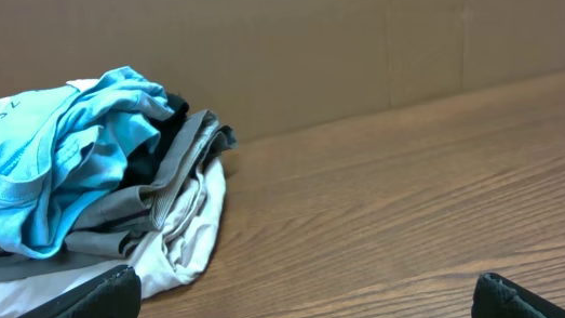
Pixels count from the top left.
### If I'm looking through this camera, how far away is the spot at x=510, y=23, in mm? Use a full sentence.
Seen from the camera, the spot at x=510, y=23 lies at a depth of 590 mm.

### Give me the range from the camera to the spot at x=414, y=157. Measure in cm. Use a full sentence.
The range from the camera to the spot at x=414, y=157 is 47 cm.

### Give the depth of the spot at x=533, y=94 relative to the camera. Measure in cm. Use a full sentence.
Looking through the camera, the spot at x=533, y=94 is about 57 cm away.

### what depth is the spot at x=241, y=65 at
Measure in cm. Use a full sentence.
Looking through the camera, the spot at x=241, y=65 is about 58 cm away.

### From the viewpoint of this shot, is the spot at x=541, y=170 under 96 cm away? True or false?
True.

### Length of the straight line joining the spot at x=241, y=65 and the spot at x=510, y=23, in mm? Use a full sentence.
The Euclidean distance from the spot at x=241, y=65 to the spot at x=510, y=23 measures 478 mm.

